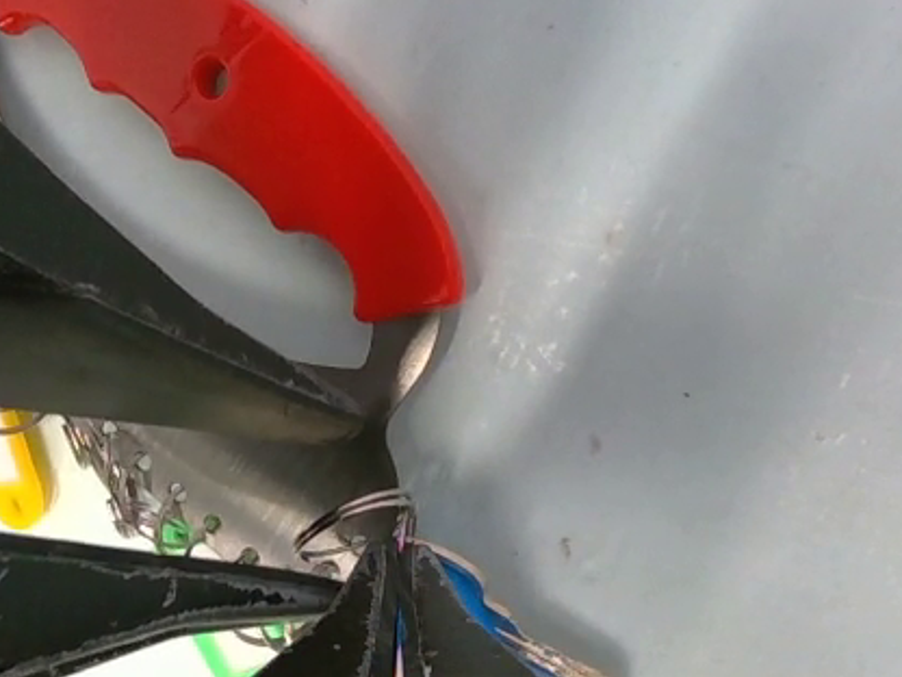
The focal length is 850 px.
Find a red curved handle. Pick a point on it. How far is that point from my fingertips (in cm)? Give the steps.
Where the fingertips would meet: pixel (399, 561), depth ≈ 14.9 cm
Red curved handle: pixel (239, 100), depth ≈ 15.1 cm
Forward = object depth - fingertip depth = 15.1 - 14.9 = 0.2 cm
Right of the fingertips ≈ -2.9 cm
Down from the fingertips ≈ -8.2 cm
Distance = √(forward² + right² + down²) = √(0.2² + (-2.9)² + (-8.2)²) = 8.7 cm
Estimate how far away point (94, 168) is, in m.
0.17
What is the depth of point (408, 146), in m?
0.15
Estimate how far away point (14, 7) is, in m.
0.16
